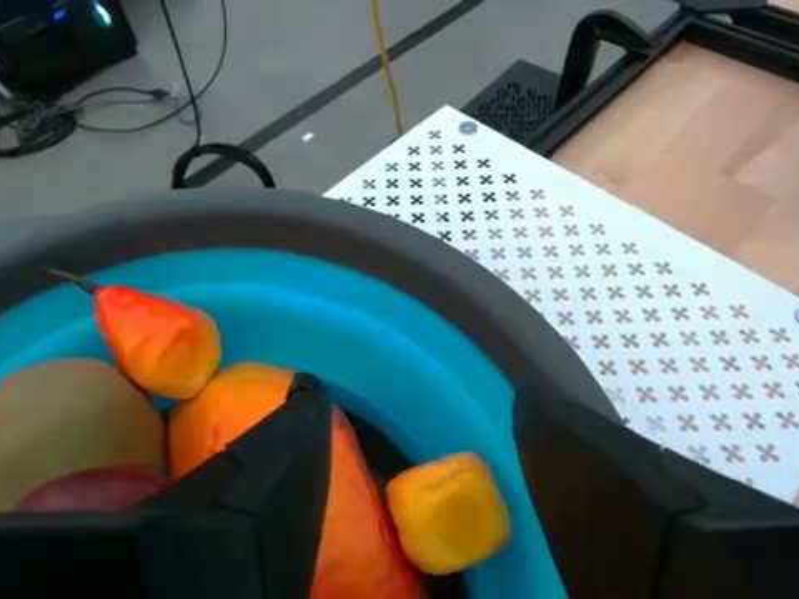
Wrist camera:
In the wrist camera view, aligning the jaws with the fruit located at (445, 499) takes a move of 1 cm right and 3 cm down.
